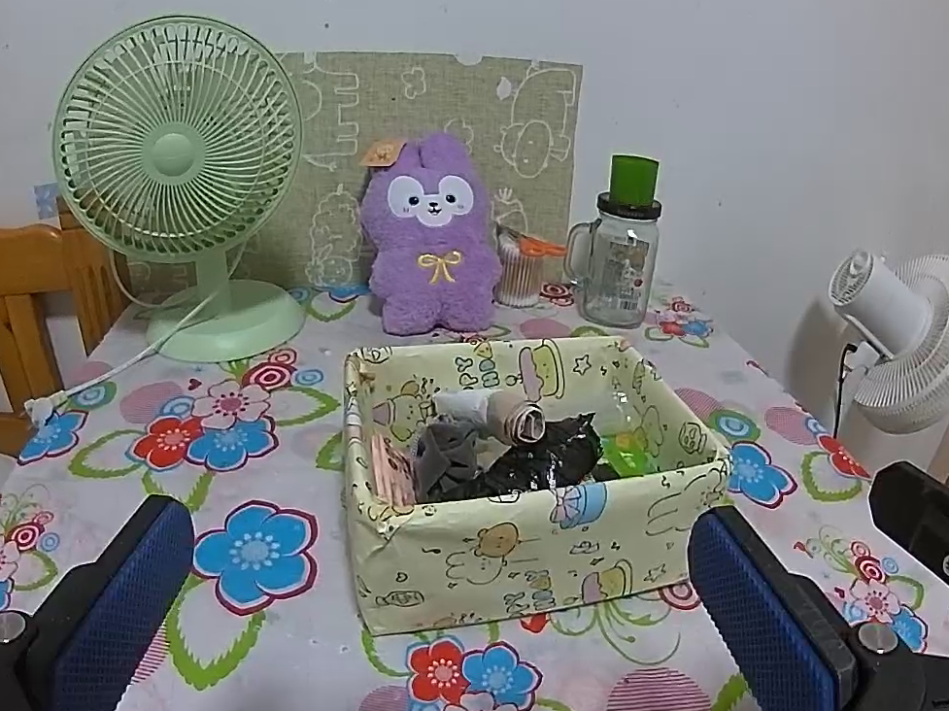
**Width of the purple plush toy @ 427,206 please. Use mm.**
124

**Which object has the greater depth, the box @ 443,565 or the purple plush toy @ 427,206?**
purple plush toy

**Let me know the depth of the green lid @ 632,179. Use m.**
0.593

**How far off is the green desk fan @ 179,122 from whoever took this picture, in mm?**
416

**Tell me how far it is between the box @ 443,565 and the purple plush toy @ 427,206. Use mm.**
424

